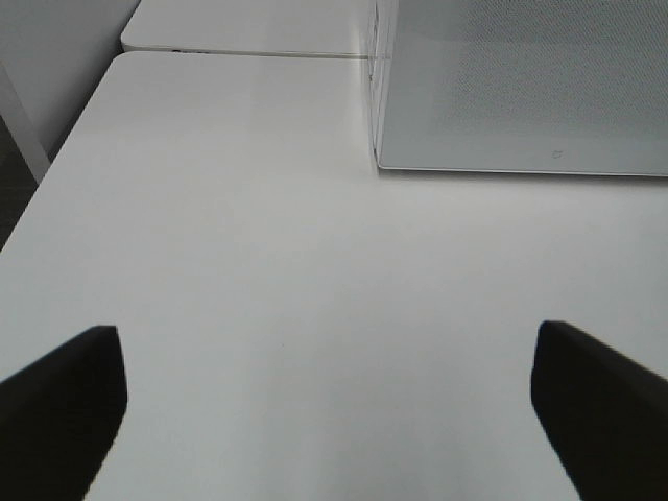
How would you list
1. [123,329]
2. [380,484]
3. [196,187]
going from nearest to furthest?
[380,484]
[123,329]
[196,187]

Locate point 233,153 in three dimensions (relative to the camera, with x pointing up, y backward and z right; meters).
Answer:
(0.063, -0.442, -0.085)

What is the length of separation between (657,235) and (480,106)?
154 mm

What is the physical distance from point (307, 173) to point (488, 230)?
150mm

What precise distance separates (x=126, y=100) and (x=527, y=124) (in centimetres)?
36.6

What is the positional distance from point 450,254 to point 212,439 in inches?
7.64

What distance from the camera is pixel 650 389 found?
0.088m

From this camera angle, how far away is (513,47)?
33.1cm

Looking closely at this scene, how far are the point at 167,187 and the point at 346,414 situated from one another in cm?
23.3

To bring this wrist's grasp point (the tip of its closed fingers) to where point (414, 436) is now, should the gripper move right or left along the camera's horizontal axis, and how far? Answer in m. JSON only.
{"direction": "right", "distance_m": 0.044}

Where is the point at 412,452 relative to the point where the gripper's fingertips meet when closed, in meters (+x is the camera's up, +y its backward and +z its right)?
(-0.086, -0.152, 0.042)

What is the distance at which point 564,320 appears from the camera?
32.1cm

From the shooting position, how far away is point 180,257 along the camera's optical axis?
0.366 metres

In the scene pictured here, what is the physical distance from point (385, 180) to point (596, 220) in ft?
0.514

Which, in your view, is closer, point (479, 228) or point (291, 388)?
point (291, 388)

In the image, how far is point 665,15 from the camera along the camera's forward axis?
311 millimetres

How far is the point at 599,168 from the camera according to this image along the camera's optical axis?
39.6 cm

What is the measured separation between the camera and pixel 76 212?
0.399 meters

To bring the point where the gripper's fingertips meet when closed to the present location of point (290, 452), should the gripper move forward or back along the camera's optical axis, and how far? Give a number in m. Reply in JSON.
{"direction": "forward", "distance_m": 0.154}

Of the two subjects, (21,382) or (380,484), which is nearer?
(21,382)

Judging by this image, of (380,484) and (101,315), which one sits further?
(101,315)

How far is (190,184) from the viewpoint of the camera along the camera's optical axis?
41.6 cm

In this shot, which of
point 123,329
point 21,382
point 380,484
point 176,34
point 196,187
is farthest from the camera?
point 176,34

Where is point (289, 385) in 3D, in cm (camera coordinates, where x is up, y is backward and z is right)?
(-9.1, -29.9, -2.5)

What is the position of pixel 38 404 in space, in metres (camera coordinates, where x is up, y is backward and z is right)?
(-0.030, -0.087, -0.049)

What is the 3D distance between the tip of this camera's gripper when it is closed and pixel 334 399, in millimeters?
184

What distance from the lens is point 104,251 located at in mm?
372
